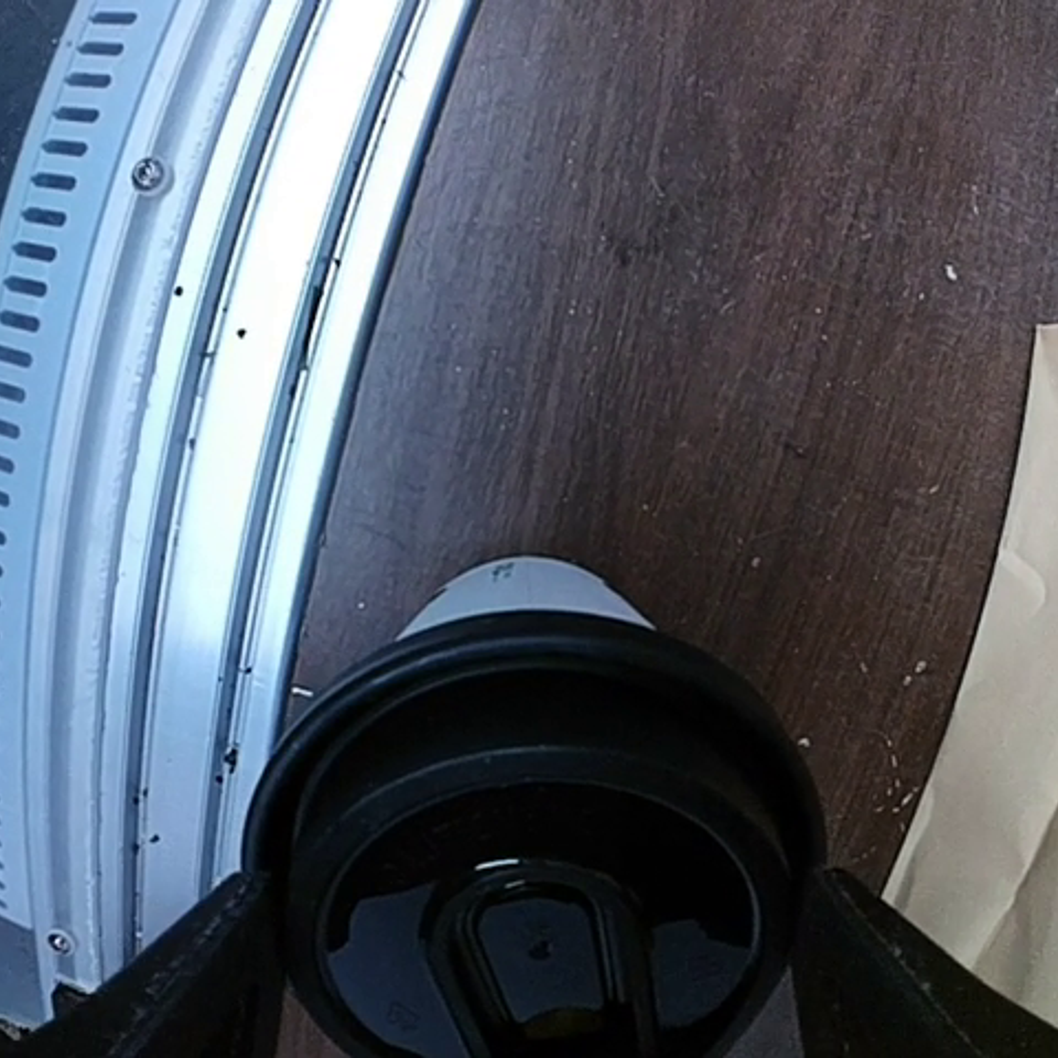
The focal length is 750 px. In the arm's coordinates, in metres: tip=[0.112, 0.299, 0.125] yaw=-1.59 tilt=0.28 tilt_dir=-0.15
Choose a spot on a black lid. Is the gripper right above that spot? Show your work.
Black lid: pixel (527, 772)
Spot straight below the gripper: (539, 923)
Error right in the picture: about -0.001 m
Error up in the picture: about 0.028 m
Picture right, in the arm's axes = (cos(yaw), sin(yaw)) = (cos(-1.59), sin(-1.59)) = (-0.019, -1.000)
Picture up, in the arm's axes = (-sin(yaw), cos(yaw)) = (1.000, -0.019)
Move = error right * picture right + error up * picture up = -0.001 * (-0.019, -1.000) + 0.028 * (1.000, -0.019) = (0.028, 0.000) m
Target = tip + move = (0.112, 0.299) + (0.028, 0.000) = (0.140, 0.299) m
Length of the move = sqrt(0.028^2 + 0.000^2) = 0.028 m
Lined up (within 0.02 m)? 0.028 >= 0.02, so no
